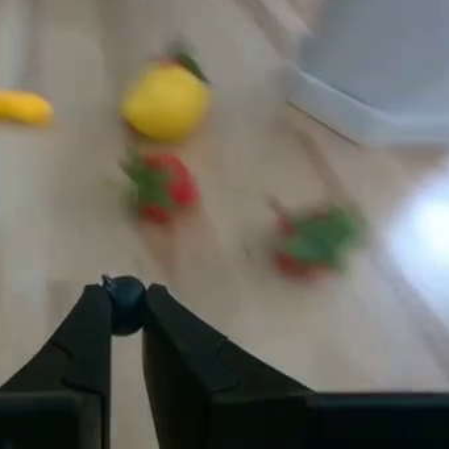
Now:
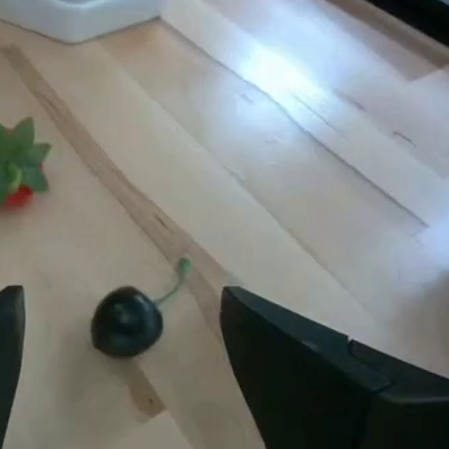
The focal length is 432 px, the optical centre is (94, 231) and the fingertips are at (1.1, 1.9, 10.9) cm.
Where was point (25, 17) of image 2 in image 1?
[325, 112]
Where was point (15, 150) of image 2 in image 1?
[337, 232]
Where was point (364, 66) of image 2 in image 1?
out of view
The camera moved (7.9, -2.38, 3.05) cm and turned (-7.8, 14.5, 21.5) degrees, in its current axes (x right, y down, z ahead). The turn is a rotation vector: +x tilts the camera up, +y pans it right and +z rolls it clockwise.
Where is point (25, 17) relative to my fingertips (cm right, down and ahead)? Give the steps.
Same point in image 1: (325, 112)
Lens distortion: small
With the camera's turn undone = (325, 112) rotated by (7.8, -14.5, -21.5) degrees = (143, 4)
Parallax in x = 143 − 25 = 118 px
Pixels from centre = 143 − 94 = 49 px
Depth = (focal length × move right − pixels from centre × move ahead) / parallax = (432 × 7.9 − 49 × 3.05) / 118 = (3412.8 − 149.45) / 118 = 3263.35 / 118 = 27.7 cm
Right of the camera = (x − centre x) × depth / focal length = (25 − 94) × 27.7 / 432 = -4.4 cm
Down from the camera = (y − centre y) × depth / focal length = (17 − 231) × 27.7 / 432 = -13.7 cm
Offset = (right, down, depth) − fingertips = (-4.4, -13.7, 27.7) − (1.1, 1.9, 10.9) = (-5.5, -15.6, 16.8) cm
Between the fingers? no
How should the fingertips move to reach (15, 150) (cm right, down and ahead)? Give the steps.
Same point in image 1: (337, 232)
Lens distortion: small
With the camera's turn undone = (337, 232) rotated by (7.8, -14.5, -21.5) degrees = (189, 113)
Parallax in x = 189 − 15 = 174 px
Pixels from centre = 189 − 94 = 95 px
Depth = (focal length × move right − pixels from centre × move ahead) / parallax = (432 × 7.9 − 95 × 3.05) / 174 = (3412.8 − 289.75) / 174 = 3123.05 / 174 = 17.9 cm
Right of the camera = (x − centre x) × depth / focal length = (15 − 94) × 17.9 / 432 = -3.3 cm
Down from the camera = (y − centre y) × depth / focal length = (150 − 231) × 17.9 / 432 = -3.4 cm
Offset = (right, down, depth) − fingertips = (-3.3, -3.4, 17.9) − (1.1, 1.9, 10.9) = (-4.4, -5.3, 7.0) cm
Between the fingers? no
